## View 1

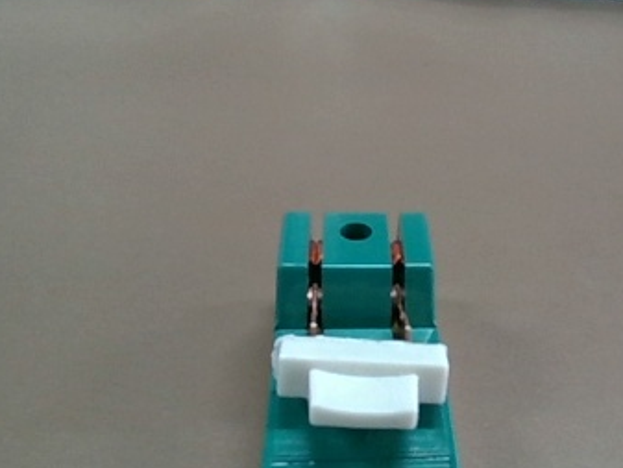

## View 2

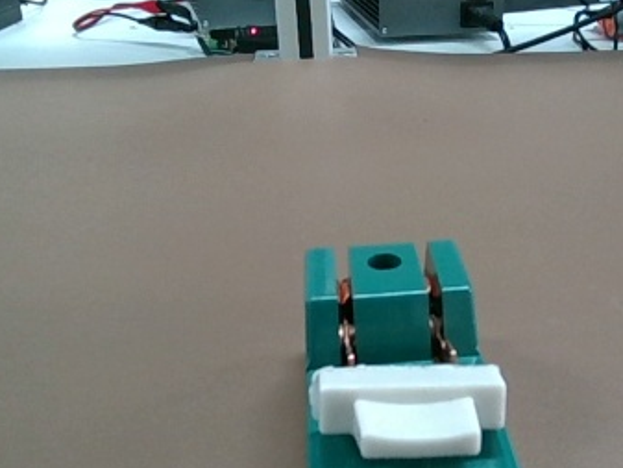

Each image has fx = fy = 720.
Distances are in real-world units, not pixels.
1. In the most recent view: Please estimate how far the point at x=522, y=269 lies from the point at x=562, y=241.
2.9 cm.
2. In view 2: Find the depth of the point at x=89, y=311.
25.9 cm.
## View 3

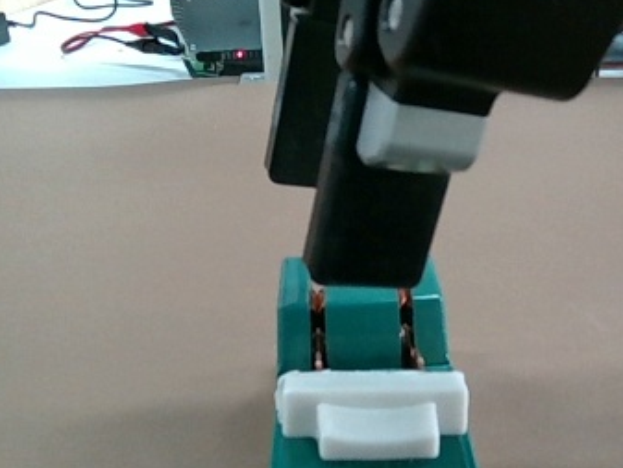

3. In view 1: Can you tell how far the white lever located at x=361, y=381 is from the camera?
14.9 cm.
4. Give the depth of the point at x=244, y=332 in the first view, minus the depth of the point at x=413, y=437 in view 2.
10.5 cm.
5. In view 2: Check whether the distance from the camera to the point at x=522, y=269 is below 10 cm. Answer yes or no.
No.
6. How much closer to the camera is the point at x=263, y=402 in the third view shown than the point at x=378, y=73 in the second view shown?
30.4 cm.
